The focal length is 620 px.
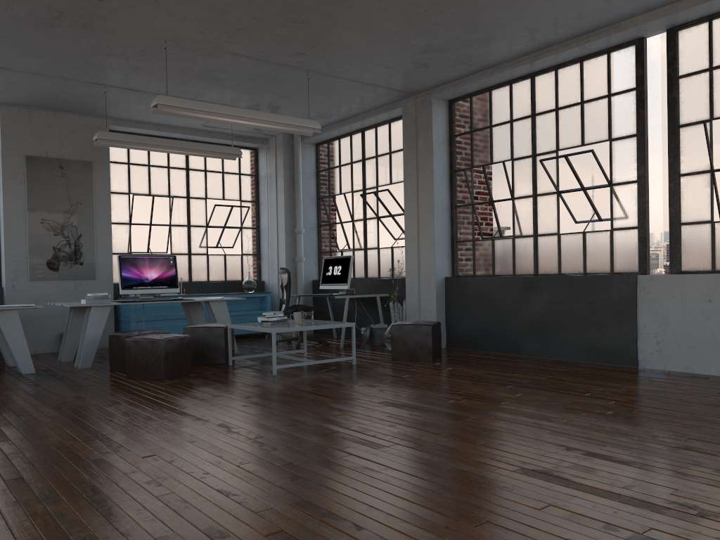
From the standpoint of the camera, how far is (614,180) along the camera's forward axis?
6276 mm

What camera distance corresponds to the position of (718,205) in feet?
18.4

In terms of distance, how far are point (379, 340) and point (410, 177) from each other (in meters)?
2.20

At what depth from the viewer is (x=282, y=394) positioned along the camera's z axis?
4.97 meters

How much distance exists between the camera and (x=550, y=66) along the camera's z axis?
6.77 m

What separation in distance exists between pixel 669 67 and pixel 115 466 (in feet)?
18.7

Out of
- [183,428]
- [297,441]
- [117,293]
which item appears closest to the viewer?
[297,441]

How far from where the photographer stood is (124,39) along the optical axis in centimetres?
599

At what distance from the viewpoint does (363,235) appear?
9437 millimetres

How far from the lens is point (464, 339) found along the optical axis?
25.3ft

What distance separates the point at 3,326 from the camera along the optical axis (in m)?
6.31

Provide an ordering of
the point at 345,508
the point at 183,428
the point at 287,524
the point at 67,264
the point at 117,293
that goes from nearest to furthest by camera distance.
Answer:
the point at 287,524, the point at 345,508, the point at 183,428, the point at 67,264, the point at 117,293

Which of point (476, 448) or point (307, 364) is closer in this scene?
point (476, 448)

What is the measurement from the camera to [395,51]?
648 cm

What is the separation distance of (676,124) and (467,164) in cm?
258

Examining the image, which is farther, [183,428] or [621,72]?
[621,72]

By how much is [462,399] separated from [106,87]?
5719mm

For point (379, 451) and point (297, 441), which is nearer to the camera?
point (379, 451)

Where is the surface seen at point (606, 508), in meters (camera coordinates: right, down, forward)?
(0.96, 0.86, 2.43)

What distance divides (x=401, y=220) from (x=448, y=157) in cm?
129

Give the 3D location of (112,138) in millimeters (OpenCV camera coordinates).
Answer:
(-2923, -1751, 7351)

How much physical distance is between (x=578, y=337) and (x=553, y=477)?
391 cm

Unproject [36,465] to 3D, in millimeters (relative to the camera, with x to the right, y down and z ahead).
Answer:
(-1647, 906, 3177)
